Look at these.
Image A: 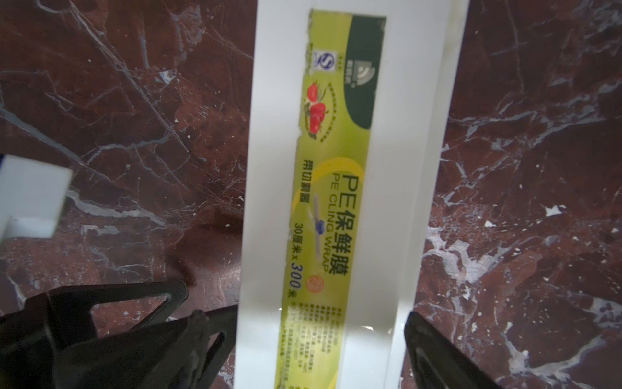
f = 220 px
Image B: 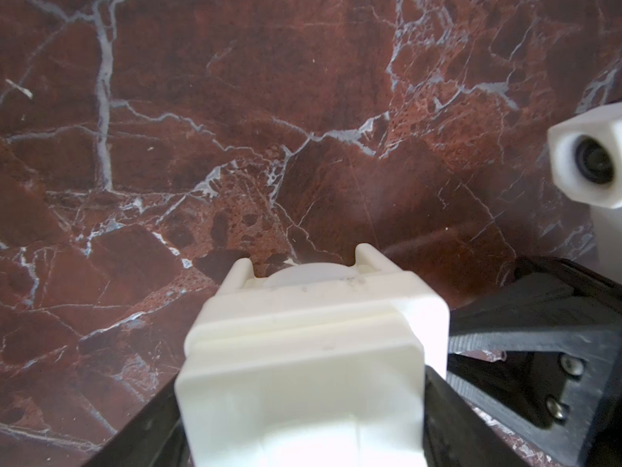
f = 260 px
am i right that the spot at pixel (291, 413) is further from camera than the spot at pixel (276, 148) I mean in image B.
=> No
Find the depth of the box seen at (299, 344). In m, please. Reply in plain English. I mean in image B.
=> It's 0.080 m away.
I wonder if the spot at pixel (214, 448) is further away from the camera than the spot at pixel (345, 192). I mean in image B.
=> No
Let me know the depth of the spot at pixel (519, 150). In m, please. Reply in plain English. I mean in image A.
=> Estimated at 0.173 m.
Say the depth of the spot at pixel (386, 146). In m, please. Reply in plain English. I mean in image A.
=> It's roughly 0.087 m from the lens.
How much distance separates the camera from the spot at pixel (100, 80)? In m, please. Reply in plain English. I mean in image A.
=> 0.181 m or so.
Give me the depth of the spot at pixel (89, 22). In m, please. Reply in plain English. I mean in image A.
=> It's about 0.175 m away.
